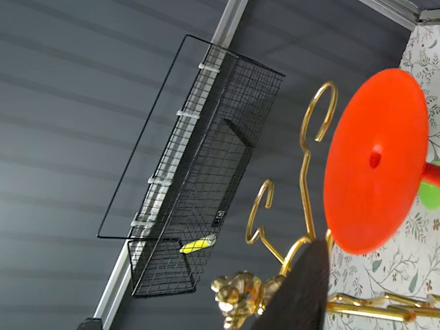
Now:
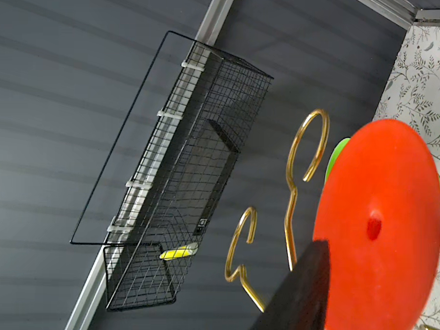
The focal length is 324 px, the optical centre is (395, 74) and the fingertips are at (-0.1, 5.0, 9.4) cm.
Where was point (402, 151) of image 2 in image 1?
[402, 94]
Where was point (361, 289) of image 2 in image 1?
[363, 205]
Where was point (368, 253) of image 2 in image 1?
[370, 178]
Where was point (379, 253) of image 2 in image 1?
[379, 177]
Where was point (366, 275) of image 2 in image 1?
[367, 194]
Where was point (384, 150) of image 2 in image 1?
[386, 95]
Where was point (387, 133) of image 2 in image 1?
[389, 80]
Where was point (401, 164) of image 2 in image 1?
[400, 106]
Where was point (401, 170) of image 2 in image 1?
[400, 111]
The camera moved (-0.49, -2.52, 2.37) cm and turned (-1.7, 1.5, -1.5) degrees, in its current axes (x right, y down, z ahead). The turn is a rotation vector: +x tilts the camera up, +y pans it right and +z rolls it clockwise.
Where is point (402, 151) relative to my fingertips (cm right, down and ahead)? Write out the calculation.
In image 1: (402, 94)
Lens distortion: small
Without the rotation = (402, 94) rotated by (1.7, -1.5, 1.5) degrees = (393, 84)
Disparity in y = 84 - 151 = -67 px
Pixels from centre = 84 - 74 = 10 px
Depth = (focal length * move down - pixels from centre * move ahead) / disparity = (324 * (-2.52) - 10 * 2.37) / (-67) = (-816.48 - 23.7) / (-67) = -840.18 / (-67) = 12.5 cm
Right of the camera ≈ 0.3 cm
Down from the camera ≈ 2.8 cm
From the fingertips = (right, down, depth) - fingertips = (0.3, 2.8, 12.5) - (-0.1, 5.0, 9.4) = (0.4, -2.2, 3.1) cm
Between the fingers? no
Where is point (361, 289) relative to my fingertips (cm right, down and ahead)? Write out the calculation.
In image 1: (363, 205)
Lens distortion: small
Without the rotation = (363, 205) rotated by (1.7, -1.5, 1.5) degrees = (352, 193)
Disparity in y = 193 - 289 = -96 px
Pixels from centre = 193 - 74 = 119 px
Depth = (focal length * move down - pixels from centre * move ahead) / disparity = (324 * (-2.52) - 119 * 2.37) / (-96) = (-816.48 - 282.03) / (-96) = -1098.51 / (-96) = 11.4 cm
Right of the camera ≈ -1.2 cm
Down from the camera ≈ 7.1 cm
From the fingertips = (right, down, depth) - fingertips = (-1.2, 7.1, 11.4) - (-0.1, 5.0, 9.4) = (-1.1, 2.1, 2.0) cm
Between the fingers? no
